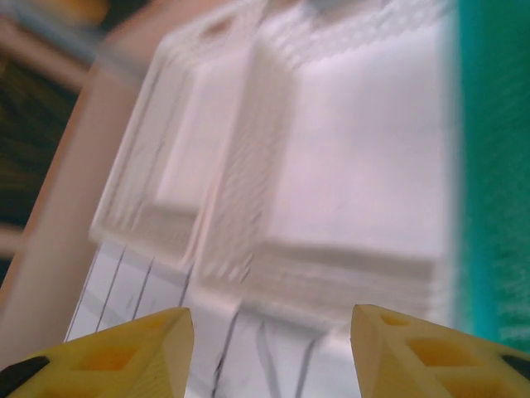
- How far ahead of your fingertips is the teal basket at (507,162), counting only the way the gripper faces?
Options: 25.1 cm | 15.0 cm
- 15.0 cm
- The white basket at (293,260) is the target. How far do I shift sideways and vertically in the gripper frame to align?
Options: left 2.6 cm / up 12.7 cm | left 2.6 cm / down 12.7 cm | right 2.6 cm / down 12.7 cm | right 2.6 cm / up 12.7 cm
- right 2.6 cm / down 12.7 cm
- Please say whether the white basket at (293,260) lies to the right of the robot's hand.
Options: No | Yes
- Yes
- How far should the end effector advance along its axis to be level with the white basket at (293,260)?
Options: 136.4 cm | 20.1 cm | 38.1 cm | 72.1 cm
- 20.1 cm
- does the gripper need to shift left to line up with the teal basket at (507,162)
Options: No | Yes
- No
